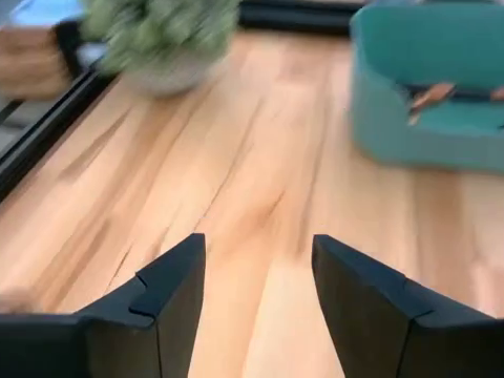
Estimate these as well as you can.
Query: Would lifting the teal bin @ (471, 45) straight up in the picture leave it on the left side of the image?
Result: no
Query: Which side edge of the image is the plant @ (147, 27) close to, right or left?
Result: left
